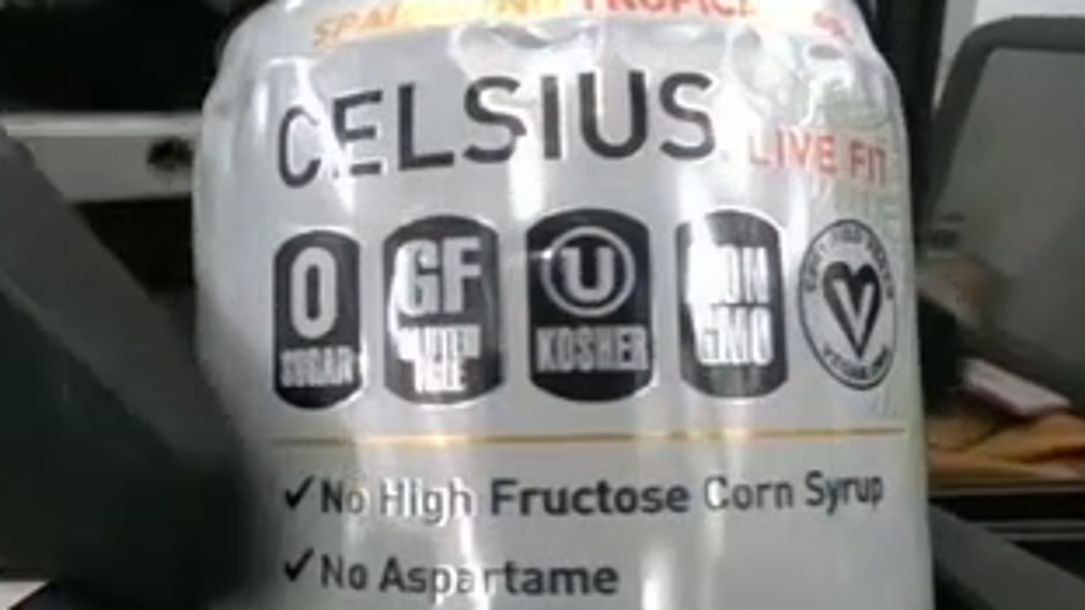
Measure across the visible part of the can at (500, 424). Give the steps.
Actual size: about 4.6 cm
Edge pixels: (241, 429), (921, 418)
Size in the image = sqrt((921 - 241)^2 + (429 - 418)^2) = 680 px
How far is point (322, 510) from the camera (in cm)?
7.0
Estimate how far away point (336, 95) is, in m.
0.073
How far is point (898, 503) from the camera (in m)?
0.073
